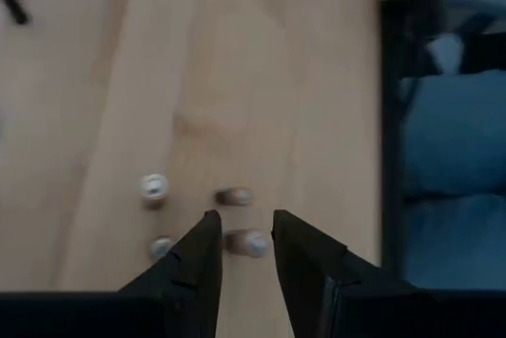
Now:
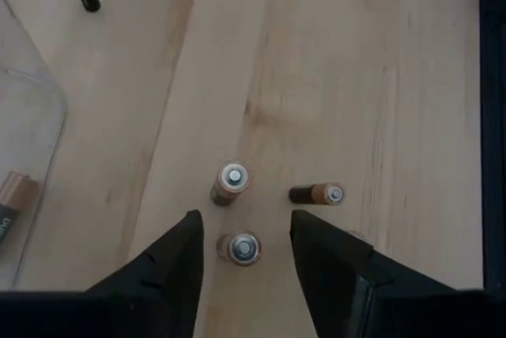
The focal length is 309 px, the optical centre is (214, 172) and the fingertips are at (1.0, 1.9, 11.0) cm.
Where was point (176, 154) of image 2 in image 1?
[109, 164]
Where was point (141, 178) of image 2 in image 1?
[75, 189]
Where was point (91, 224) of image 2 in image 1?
[26, 234]
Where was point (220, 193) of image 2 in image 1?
[145, 200]
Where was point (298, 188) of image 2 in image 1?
[221, 192]
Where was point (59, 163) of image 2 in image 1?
out of view
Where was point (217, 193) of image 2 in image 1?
[144, 200]
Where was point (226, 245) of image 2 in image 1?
[148, 248]
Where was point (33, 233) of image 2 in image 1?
out of view
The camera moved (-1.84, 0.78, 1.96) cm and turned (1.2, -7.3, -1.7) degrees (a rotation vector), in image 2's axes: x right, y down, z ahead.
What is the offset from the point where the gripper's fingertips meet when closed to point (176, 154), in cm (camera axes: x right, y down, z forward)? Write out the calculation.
In image 1: (109, 164)
Lens distortion: small
Without the rotation = (109, 164) rotated by (-1.2, 7.3, 1.7) degrees = (152, 168)
Parallax in x = 152 - 176 = -24 px
Pixels from centre = 152 - 214 = -62 px
Depth = (focal length * move right - pixels from centre * move ahead) / parallax = (309 * (-1.84) - (-62) * 1.96) / (-24) = (-568.56 - (-121.52)) / (-24) = -447.04 / (-24) = 18.6 cm
Right of the camera = (x - centre x) * depth / focal length = (176 - 214) * 18.6 / 309 = -2.3 cm
Down from the camera = (y - centre y) * depth / focal length = (154 - 172) * 18.6 / 309 = -1.1 cm
From the fingertips = (right, down, depth) - fingertips = (-2.3, -1.1, 18.6) - (1.0, 1.9, 11.0) = (-3.3, -3.0, 7.6) cm
Would the fingertips close on that exact spot? no
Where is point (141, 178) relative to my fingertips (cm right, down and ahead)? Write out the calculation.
In image 1: (75, 189)
Lens distortion: small
Without the rotation = (75, 189) rotated by (-1.2, 7.3, 1.7) degrees = (119, 191)
Parallax in x = 119 - 141 = -22 px
Pixels from centre = 119 - 214 = -95 px
Depth = (focal length * move right - pixels from centre * move ahead) / parallax = (309 * (-1.84) - (-95) * 1.96) / (-22) = (-568.56 - (-186.2)) / (-22) = -382.36 / (-22) = 17.4 cm
Right of the camera = (x - centre x) * depth / focal length = (141 - 214) * 17.4 / 309 = -4.1 cm
Down from the camera = (y - centre y) * depth / focal length = (178 - 172) * 17.4 / 309 = 0.3 cm
From the fingertips = (right, down, depth) - fingertips = (-4.1, 0.3, 17.4) - (1.0, 1.9, 11.0) = (-5.1, -1.6, 6.4) cm
Would the fingertips close on that exact spot? no
